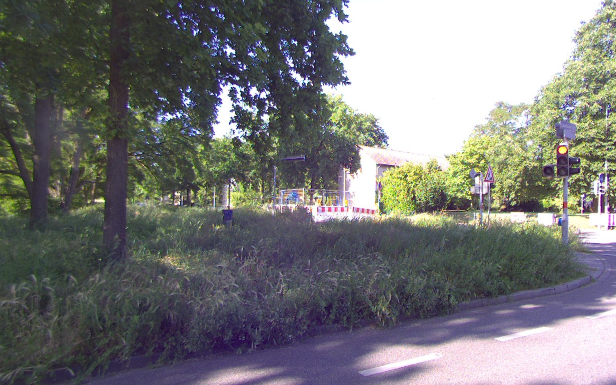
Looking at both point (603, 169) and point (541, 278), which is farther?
point (603, 169)

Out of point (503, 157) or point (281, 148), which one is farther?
point (503, 157)

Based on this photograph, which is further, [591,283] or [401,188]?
[401,188]

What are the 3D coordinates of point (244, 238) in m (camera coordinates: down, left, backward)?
(0.85, 1.20, -7.82)

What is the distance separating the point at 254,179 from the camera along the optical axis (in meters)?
38.1

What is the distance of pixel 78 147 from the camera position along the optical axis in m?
24.3

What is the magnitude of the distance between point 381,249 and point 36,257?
19.1 ft

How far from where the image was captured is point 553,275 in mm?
7598

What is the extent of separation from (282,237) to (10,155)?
19528 millimetres

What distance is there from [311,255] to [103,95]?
13.7 ft

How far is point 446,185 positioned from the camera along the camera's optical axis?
40739mm

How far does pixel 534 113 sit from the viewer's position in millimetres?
33679

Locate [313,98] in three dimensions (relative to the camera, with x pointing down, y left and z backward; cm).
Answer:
(-138, -8, -623)

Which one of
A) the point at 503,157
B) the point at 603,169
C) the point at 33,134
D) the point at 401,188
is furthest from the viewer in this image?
the point at 401,188

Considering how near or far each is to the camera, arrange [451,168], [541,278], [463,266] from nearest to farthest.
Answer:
1. [463,266]
2. [541,278]
3. [451,168]

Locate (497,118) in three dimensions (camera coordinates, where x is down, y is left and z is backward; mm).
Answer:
(-9440, -25224, -52684)

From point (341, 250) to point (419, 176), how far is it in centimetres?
4235

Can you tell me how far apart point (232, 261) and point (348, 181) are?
56884 millimetres

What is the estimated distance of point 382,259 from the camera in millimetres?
6874

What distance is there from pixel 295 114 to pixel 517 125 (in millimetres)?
55545

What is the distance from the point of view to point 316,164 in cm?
3328

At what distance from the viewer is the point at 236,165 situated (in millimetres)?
40009

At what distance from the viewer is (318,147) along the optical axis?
3353 cm
